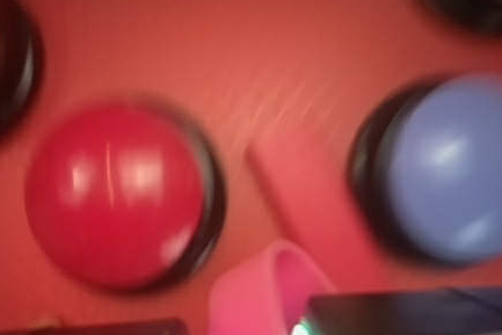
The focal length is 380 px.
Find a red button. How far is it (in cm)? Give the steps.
Pixel: (117, 193)
Endpoints: (53, 259), (182, 130)
Size in pixels = √((182 − 53)² + (259 − 130)²) = 182 px
True size ≈ 7.2 cm
Depth = focal length × true size ÷ size in pixels = 380 × 7.2 ÷ 182 = 15.0 cm
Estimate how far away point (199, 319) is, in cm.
17.9
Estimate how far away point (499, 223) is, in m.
0.151
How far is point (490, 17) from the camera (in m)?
0.172
